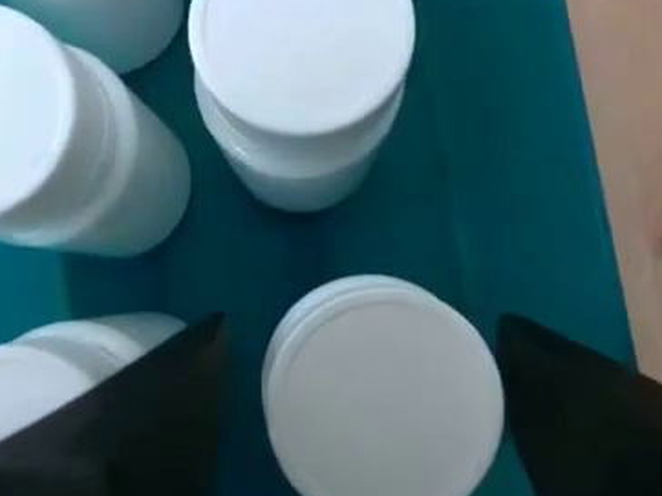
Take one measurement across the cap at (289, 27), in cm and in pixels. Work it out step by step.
Real size: about 3.5 cm
Edge pixels: (189, 27), (414, 27)
Apparent size = 414 - 189 = 225 px
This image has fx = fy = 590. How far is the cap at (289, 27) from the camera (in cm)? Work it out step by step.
Depth = focal length * real size / apparent size = 590 * 3.5 / 225 = 9.2 cm
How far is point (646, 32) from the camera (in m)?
0.164
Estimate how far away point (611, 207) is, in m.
0.159
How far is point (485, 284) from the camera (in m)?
0.149
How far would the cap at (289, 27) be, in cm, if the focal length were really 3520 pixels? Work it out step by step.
Depth = focal length * real size / apparent size = 3520 * 3.5 / 225 = 54.8 cm
